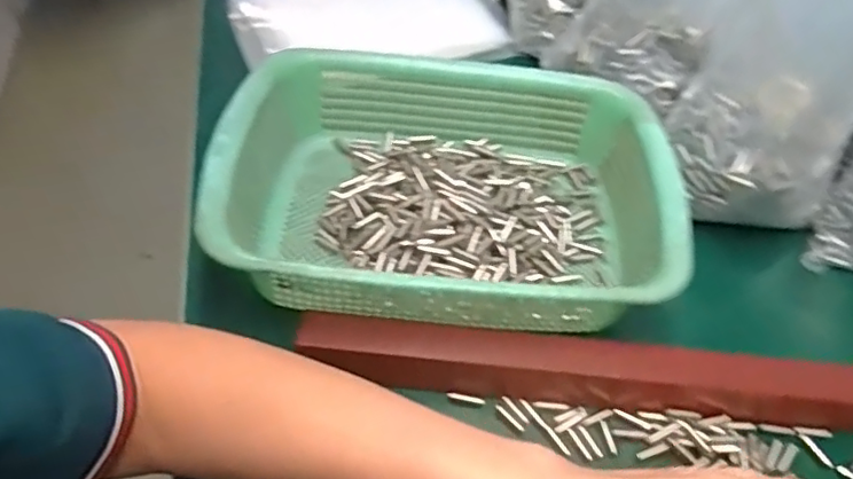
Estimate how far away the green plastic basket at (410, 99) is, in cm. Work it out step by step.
Edge pixels: (199, 174), (690, 212)
Real span ~ 34.2 cm
Span in the image = sqrt((690 - 199)**2 + (212 - 174)**2) = 492 px
Focal length ~ 670 px
Depth = focal length * real span / span in the image = 670 * 34.2 / 492 = 46.6 cm
